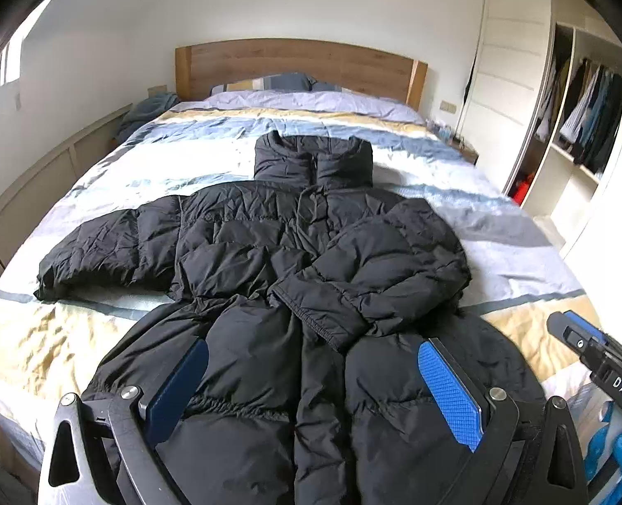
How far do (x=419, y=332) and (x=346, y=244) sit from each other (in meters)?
0.152

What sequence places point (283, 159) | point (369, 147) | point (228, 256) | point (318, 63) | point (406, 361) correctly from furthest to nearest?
point (318, 63), point (369, 147), point (283, 159), point (228, 256), point (406, 361)

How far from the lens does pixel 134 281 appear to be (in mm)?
312

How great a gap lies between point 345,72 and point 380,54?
309 mm

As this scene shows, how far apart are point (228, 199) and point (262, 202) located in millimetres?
66

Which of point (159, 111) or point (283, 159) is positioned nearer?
point (283, 159)

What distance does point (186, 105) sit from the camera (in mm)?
1296

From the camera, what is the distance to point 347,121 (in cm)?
122.6

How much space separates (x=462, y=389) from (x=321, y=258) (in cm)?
27.4

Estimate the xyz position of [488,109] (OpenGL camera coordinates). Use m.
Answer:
(1.396, 1.160, -1.401)

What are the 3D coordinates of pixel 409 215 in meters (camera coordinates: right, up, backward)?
(0.161, 0.062, -0.392)

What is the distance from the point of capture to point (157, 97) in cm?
131.3

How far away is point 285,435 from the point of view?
6.78 inches

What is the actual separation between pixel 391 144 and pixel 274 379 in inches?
41.21

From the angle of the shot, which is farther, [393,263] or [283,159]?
[283,159]

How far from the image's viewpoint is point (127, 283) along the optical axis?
0.311 metres

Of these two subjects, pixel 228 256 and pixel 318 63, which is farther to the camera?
pixel 318 63

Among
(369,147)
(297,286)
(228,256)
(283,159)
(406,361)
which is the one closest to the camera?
(406,361)

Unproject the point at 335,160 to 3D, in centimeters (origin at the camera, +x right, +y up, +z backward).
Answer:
(5.6, 21.4, -55.8)

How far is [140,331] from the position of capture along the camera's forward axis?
247 millimetres

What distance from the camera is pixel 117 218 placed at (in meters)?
0.378

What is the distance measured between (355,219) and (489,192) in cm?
67.0

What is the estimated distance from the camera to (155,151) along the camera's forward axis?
76.6cm
